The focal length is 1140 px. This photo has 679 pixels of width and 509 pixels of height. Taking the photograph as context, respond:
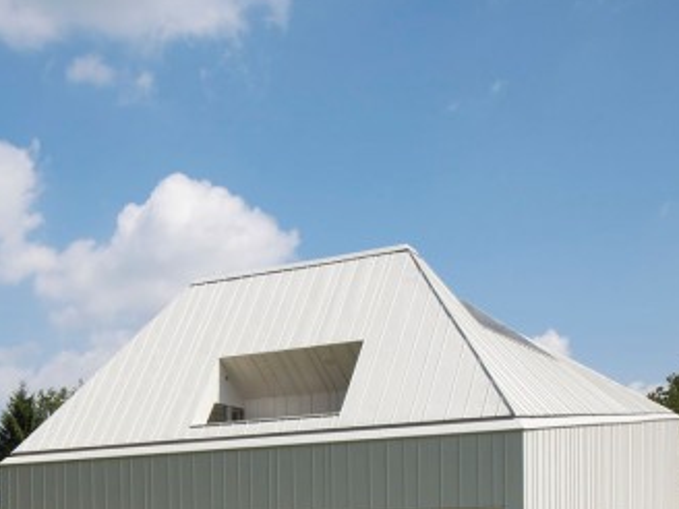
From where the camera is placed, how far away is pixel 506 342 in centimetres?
2615

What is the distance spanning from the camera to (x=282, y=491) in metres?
23.5

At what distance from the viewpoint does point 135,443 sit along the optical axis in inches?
1015

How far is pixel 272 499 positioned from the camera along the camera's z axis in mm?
23528

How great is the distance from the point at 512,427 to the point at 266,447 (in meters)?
5.46

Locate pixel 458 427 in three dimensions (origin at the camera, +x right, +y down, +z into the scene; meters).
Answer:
(2.27, 3.34, 22.00)

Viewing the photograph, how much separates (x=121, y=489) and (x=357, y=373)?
19.9 feet

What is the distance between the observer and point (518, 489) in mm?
21063

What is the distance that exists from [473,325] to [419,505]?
15.7ft

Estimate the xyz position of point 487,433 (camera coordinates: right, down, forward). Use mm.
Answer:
(2754, 3379, 21510)

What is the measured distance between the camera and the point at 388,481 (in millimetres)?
22349

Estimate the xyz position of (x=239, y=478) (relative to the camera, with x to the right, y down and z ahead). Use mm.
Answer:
(-2145, 4806, 23938)

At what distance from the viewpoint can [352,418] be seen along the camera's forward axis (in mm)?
23480

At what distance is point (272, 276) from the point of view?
29.2m

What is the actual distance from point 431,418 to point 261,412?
19.7 feet

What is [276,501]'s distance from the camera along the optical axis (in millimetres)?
23471
